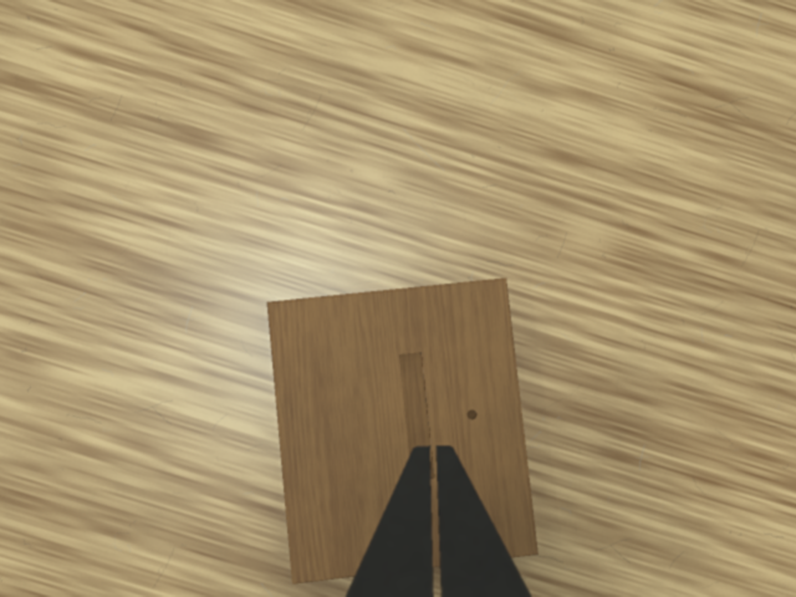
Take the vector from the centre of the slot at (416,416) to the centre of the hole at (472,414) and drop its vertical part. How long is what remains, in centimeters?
2.3 cm.
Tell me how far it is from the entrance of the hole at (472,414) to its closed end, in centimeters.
0.4 cm.
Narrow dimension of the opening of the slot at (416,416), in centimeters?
0.9 cm.
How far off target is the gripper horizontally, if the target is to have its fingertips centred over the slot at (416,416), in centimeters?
1.1 cm.
